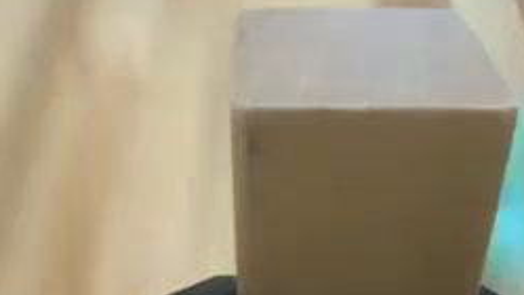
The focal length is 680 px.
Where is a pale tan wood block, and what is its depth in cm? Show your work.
Pixel: (369, 165)
Edge pixels: (236, 238), (489, 238)
Span in the image = 489 - 236 = 253 px
Real span ≈ 3.0 cm
Depth = focal length × real span / span in the image = 680 × 3.0 / 253 = 8.1 cm
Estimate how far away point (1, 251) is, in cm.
32.6
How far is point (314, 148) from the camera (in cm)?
7.4
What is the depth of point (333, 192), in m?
0.077
